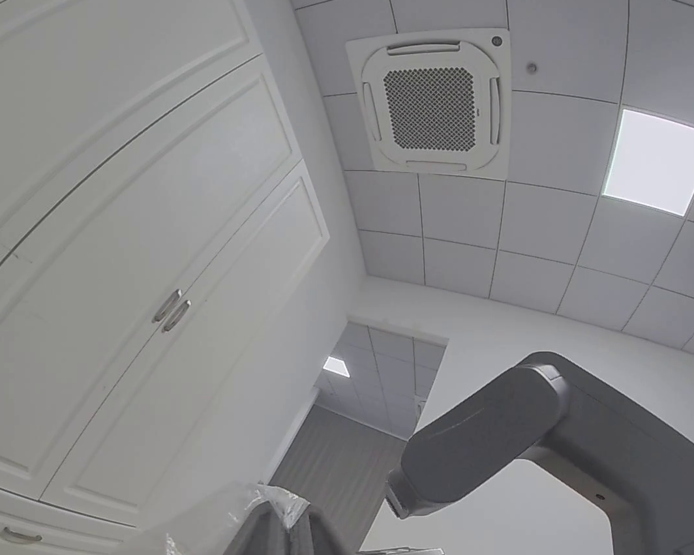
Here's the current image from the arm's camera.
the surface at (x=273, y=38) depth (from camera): 1.74 m
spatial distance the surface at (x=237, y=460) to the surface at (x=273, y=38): 2.70 m
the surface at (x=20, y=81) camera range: 0.40 m
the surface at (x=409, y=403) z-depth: 5.13 m
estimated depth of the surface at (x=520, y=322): 2.69 m
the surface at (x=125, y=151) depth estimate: 0.63 m
